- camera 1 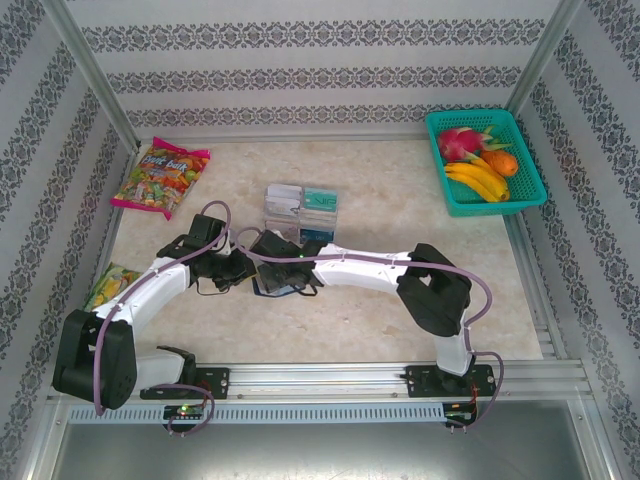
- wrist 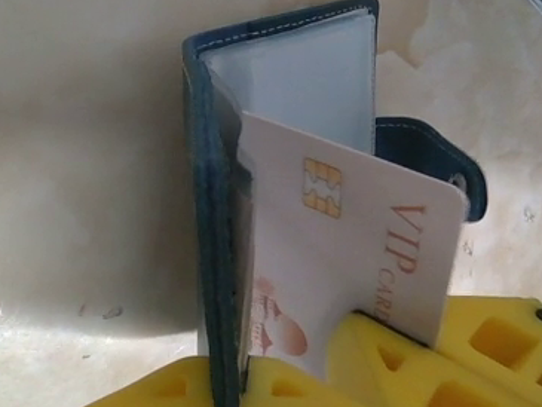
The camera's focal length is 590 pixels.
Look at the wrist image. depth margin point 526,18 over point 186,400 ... 0.17 m
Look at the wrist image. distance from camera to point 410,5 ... 0.20 m
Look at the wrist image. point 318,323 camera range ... 0.13 m
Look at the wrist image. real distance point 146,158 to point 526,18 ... 0.18 m
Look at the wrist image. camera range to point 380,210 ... 0.10 m
